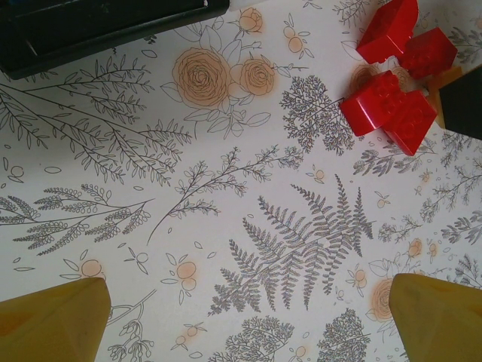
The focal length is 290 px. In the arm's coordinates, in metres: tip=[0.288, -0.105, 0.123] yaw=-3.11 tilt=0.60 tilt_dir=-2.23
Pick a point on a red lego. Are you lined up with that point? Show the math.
Red lego: pixel (388, 32)
Where the gripper would land if lowered straight down: (181, 234)
Offset right in the image ≈ 0.153 m
Offset up in the image ≈ 0.145 m
Image right, in the arm's axes = (cos(yaw), sin(yaw)) = (cos(-3.11), sin(-3.11)) = (-1.000, -0.032)
Image up, in the arm's axes = (-sin(yaw), cos(yaw)) = (0.032, -1.000)
Move = offset right × image right + offset up × image up = 0.153 × (-1.000, -0.032) + 0.145 × (0.032, -1.000) = (-0.148, -0.150) m
Target = tip + move = (0.288, -0.105) + (-0.148, -0.150) = (0.140, -0.255) m
Length of the move = √((-0.148)² + (-0.150)²) = 0.211 m
Lined up (within 0.02 m)? 0.211 ≥ 0.02, so no
